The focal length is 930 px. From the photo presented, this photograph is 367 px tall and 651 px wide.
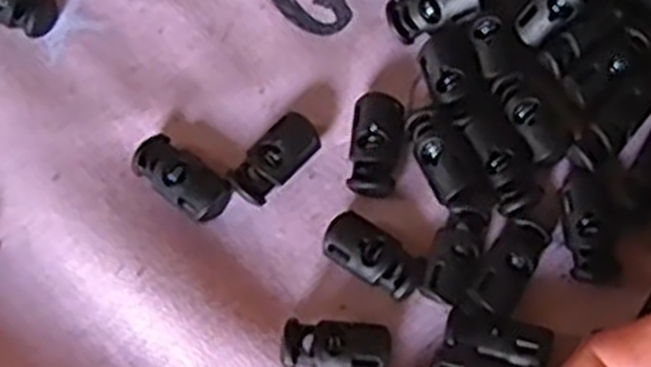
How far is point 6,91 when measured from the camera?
0.286 m

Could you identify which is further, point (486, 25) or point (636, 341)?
point (486, 25)

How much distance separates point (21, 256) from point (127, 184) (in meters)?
0.035

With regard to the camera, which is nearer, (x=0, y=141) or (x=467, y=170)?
(x=467, y=170)

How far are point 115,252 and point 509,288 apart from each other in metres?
0.107

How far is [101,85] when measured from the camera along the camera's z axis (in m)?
0.283

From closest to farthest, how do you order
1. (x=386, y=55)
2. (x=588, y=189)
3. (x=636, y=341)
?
(x=636, y=341)
(x=588, y=189)
(x=386, y=55)

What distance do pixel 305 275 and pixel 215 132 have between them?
0.050m

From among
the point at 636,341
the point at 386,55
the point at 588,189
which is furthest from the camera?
the point at 386,55

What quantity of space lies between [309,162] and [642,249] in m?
0.096

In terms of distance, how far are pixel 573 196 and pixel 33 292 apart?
0.150 metres

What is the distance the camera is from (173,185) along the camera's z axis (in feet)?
0.862

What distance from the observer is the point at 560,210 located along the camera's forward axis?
0.251m

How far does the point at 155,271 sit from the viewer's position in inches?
10.09

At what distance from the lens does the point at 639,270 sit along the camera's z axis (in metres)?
0.244

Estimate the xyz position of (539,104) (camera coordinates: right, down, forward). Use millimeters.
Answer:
(58, -22, 252)

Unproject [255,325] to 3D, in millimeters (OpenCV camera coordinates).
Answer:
(-18, 37, 248)

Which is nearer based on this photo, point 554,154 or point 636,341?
point 636,341

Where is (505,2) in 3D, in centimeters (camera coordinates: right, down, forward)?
(5.3, -5.3, 27.2)

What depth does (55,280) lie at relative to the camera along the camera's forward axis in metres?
0.265

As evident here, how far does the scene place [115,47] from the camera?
287 mm

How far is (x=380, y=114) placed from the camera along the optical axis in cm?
26.0

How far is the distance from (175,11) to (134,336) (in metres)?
0.099
